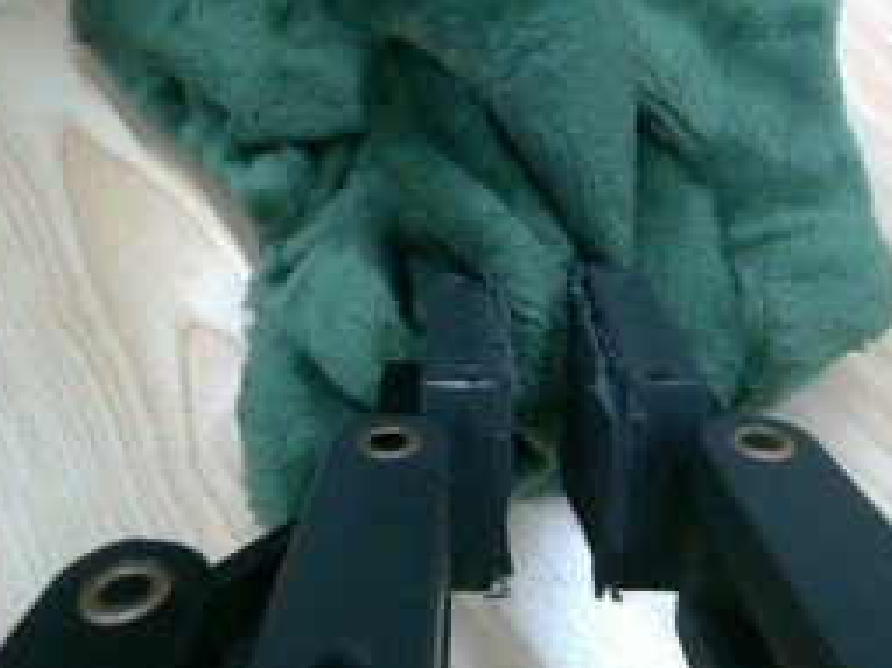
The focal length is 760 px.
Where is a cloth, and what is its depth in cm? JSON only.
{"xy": [501, 89], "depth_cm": 9.3}
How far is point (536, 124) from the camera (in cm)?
9.3
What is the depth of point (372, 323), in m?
0.097
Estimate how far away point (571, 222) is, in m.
0.097
